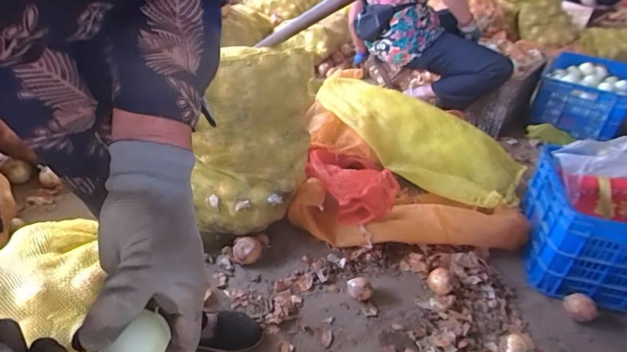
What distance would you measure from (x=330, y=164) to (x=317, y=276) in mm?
397

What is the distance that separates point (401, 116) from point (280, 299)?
787 millimetres

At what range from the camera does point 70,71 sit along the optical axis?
31.7 cm

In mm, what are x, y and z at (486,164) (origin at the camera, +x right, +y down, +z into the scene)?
(558, -37, 1270)

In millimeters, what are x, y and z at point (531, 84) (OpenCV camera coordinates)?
(968, -405, 1753)

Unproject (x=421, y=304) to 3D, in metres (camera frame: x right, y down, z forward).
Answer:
(0.275, 0.326, 1.001)

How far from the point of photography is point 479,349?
2.979ft

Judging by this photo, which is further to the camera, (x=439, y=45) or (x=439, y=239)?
(x=439, y=45)

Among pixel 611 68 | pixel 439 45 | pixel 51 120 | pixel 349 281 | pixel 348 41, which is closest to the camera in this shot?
pixel 51 120

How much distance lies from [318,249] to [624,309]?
31.73 inches

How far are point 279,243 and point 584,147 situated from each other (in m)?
0.910

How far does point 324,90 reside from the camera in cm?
154.1

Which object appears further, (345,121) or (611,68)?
(611,68)

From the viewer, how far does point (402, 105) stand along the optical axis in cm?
142.8

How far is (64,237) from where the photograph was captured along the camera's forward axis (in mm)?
822

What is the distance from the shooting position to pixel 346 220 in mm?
1136

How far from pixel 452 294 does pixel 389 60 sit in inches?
40.46

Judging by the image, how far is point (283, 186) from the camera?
1.044 m

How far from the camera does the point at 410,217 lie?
3.767 feet

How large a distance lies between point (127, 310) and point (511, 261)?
121.5 centimetres

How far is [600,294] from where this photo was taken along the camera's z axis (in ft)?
3.352

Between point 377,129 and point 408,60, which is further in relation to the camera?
point 408,60

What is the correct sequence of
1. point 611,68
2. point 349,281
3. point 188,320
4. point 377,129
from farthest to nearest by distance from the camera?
point 611,68, point 377,129, point 349,281, point 188,320
